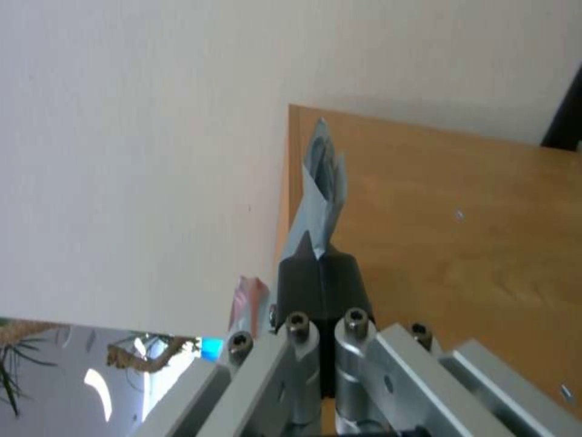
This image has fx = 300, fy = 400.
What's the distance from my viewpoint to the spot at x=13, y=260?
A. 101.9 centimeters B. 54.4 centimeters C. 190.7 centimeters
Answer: B. 54.4 centimeters
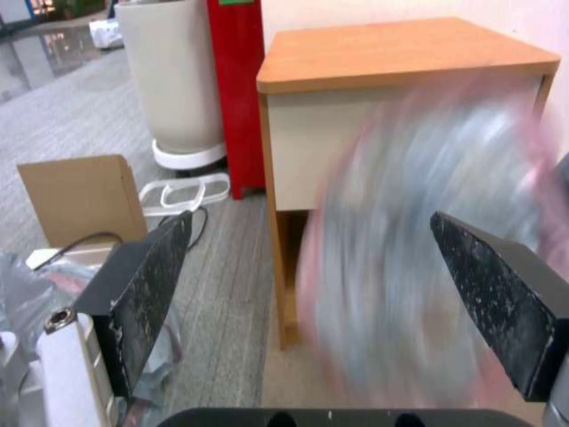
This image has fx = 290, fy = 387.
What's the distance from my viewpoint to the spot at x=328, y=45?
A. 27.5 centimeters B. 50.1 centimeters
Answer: B. 50.1 centimeters
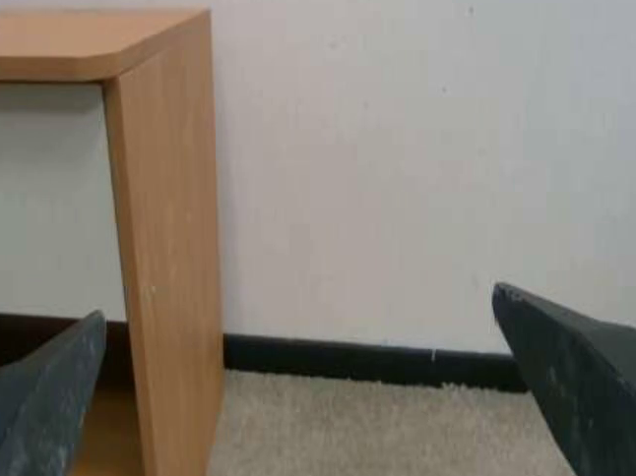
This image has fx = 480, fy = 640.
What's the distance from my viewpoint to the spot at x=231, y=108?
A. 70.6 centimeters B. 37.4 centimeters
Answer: A. 70.6 centimeters
